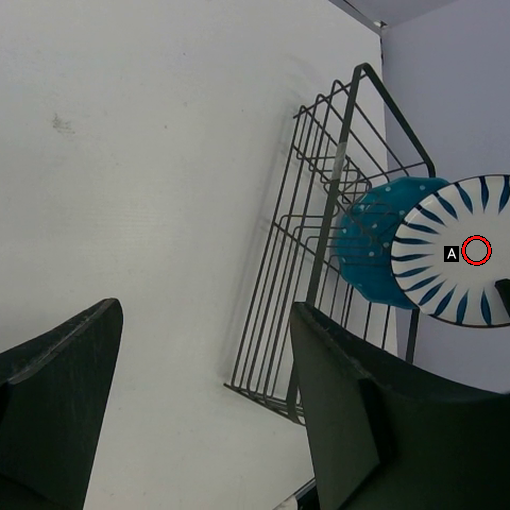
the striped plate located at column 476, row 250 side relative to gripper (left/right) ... Right.
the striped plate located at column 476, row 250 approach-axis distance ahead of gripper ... 0.211 m.
